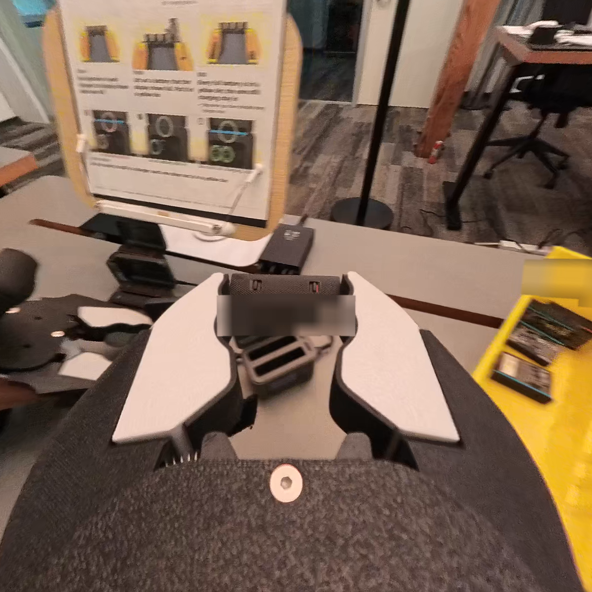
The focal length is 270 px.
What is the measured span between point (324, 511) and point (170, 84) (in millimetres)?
409

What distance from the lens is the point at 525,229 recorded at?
166.9cm

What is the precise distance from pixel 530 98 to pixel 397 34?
1.367 metres

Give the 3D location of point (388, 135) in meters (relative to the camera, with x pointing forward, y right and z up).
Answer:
(2.673, 0.896, 1.564)

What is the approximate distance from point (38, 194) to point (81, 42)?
46.3cm

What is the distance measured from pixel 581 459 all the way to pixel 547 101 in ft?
7.980

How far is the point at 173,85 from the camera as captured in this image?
1.000 ft

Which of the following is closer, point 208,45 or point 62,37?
point 208,45

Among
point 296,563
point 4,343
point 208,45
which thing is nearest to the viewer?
point 296,563

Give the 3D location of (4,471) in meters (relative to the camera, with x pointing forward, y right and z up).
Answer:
(0.261, -0.290, -0.174)

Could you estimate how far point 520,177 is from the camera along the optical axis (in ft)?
6.822

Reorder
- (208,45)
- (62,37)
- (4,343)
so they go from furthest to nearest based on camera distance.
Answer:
(62,37) > (208,45) > (4,343)

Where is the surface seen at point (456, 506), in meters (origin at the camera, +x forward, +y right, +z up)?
(0.048, 0.027, -0.036)

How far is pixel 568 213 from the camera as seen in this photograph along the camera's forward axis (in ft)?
5.811

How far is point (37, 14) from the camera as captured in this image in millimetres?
2980

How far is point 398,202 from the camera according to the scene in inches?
73.68

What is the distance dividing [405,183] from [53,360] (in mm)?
2252

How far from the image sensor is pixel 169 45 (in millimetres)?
291

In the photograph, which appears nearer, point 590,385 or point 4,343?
point 4,343

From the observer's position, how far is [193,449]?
0.066m

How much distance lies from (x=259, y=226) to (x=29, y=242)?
484 millimetres

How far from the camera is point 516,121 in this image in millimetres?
2844

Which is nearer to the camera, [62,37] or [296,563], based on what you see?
[296,563]
